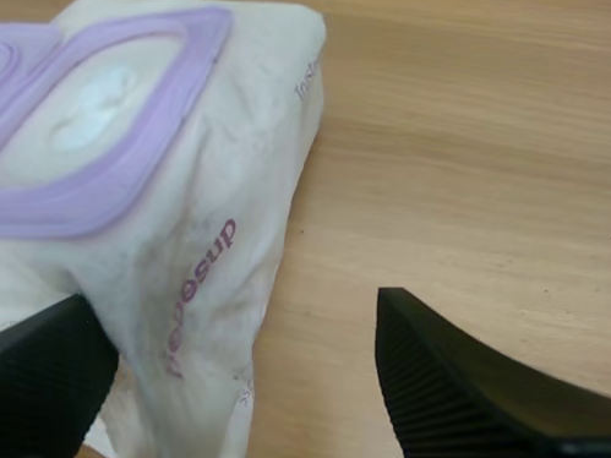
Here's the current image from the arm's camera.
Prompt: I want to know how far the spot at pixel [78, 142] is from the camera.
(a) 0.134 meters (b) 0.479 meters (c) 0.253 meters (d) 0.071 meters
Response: a

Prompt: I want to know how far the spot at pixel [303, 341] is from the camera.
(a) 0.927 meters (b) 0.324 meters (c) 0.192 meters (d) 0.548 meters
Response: c

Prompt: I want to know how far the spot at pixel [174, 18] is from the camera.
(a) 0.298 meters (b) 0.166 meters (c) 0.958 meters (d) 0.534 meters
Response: b

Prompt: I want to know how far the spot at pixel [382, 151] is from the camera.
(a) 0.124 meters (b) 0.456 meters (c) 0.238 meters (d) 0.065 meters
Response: c

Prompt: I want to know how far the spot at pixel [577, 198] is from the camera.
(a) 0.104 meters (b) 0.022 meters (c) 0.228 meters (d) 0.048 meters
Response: c

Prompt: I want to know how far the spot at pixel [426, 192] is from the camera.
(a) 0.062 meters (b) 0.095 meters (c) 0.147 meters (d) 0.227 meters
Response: d

